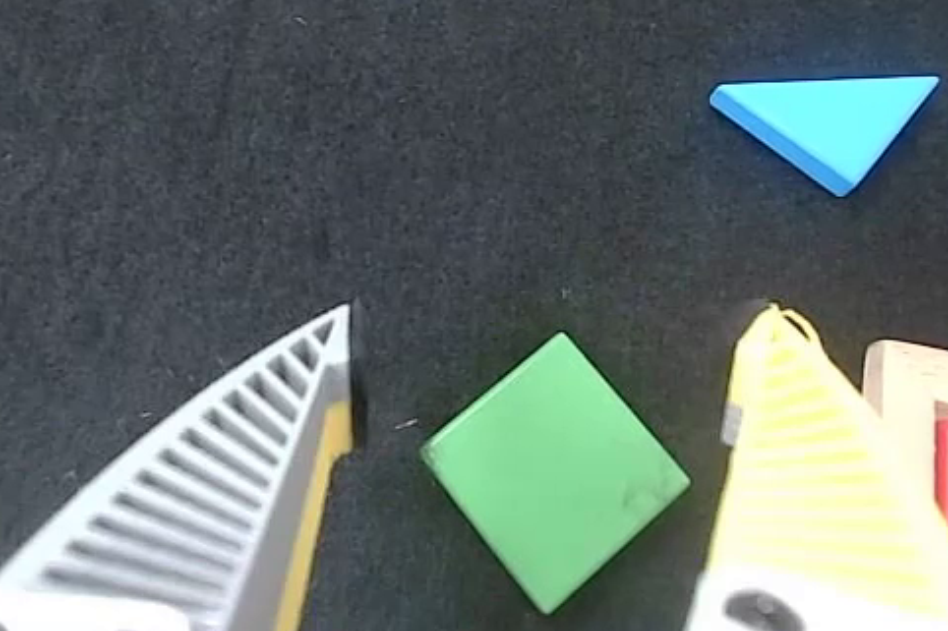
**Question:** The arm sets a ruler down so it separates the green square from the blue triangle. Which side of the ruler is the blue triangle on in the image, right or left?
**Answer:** right

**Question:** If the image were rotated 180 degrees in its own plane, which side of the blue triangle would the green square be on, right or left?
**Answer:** right

